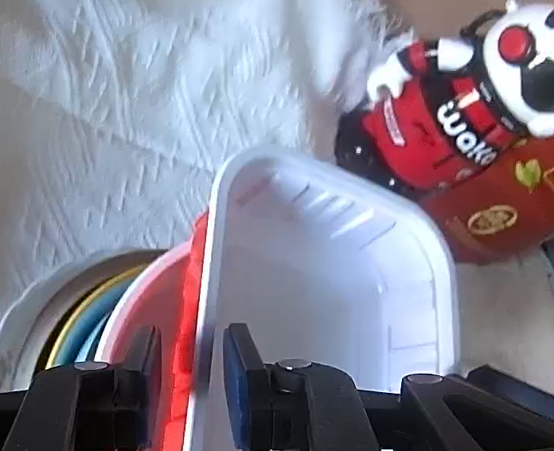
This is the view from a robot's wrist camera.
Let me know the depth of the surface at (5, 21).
About 280 millimetres from the camera.
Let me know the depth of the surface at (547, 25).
About 362 millimetres from the camera.
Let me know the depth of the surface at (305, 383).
About 95 millimetres from the camera.
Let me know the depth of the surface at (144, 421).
About 101 millimetres from the camera.
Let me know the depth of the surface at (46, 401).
About 84 millimetres from the camera.
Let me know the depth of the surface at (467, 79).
About 413 millimetres from the camera.
